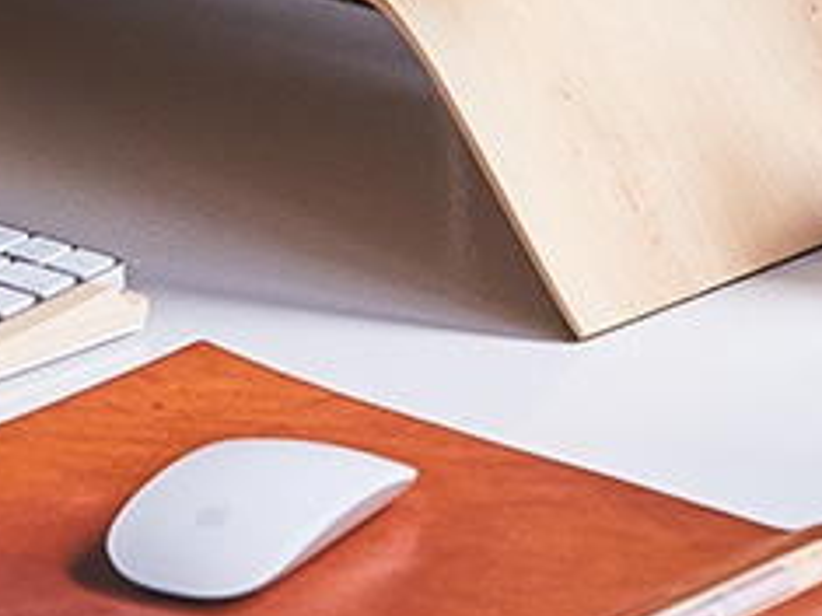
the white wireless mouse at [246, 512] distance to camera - 65.1 in
